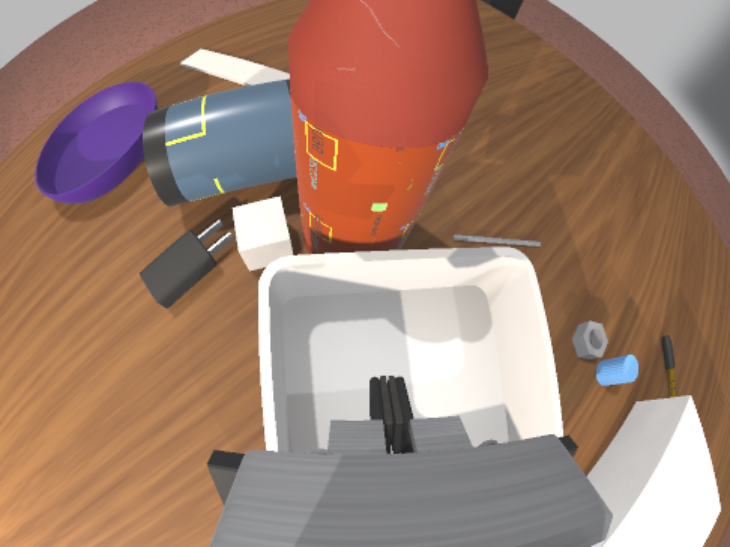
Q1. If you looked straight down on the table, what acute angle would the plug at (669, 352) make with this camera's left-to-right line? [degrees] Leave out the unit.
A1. 85

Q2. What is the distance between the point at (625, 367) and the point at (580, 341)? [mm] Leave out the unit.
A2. 42

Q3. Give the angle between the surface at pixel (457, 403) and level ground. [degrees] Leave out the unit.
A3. 0

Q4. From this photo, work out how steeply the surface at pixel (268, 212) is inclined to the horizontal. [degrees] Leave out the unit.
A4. 0

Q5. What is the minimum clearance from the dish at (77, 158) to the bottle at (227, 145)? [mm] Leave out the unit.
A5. 27

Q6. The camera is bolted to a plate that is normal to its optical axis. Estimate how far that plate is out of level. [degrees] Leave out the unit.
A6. 22

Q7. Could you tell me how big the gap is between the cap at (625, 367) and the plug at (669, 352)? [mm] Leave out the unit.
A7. 90

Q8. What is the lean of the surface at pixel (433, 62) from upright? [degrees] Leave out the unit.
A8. 28

